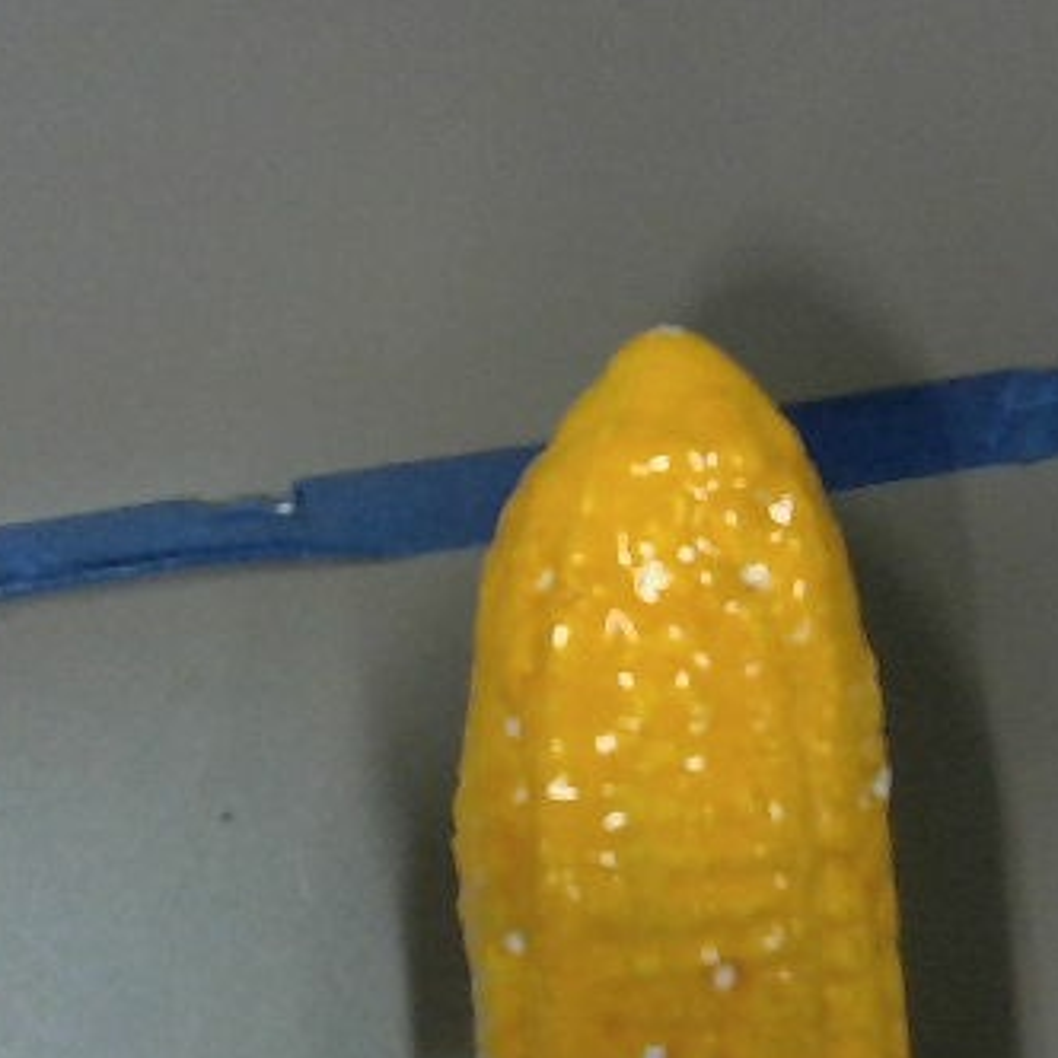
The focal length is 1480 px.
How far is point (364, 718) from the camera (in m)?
0.161
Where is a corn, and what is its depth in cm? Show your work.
Position in the image: (670, 807)
Opposite edges: (462, 887), (891, 858)
Span in pixels = √((891 − 462)² + (887 − 858)²) = 430 px
Physical span ≈ 4.1 cm
Distance from the camera = focal length × physical span / span in pixels = 1480 × 4.1 / 430 = 14.1 cm
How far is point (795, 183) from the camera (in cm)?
15.6
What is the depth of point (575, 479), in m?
0.139
